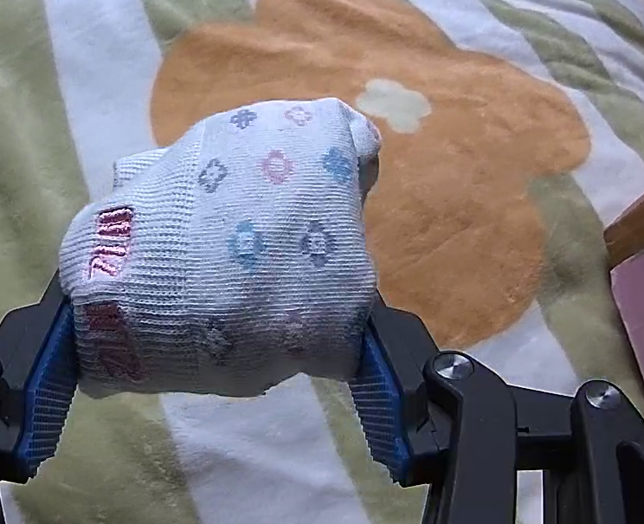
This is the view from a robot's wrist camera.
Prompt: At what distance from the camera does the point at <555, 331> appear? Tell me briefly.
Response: Maybe 28.6 centimeters.

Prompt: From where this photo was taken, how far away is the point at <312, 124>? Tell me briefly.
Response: Close to 10.5 centimeters.

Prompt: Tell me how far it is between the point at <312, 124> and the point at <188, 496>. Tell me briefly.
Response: I get 17.5 centimeters.

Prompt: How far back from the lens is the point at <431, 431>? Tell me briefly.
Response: It's 8.0 centimeters away.

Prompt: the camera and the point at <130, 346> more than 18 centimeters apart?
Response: Nope

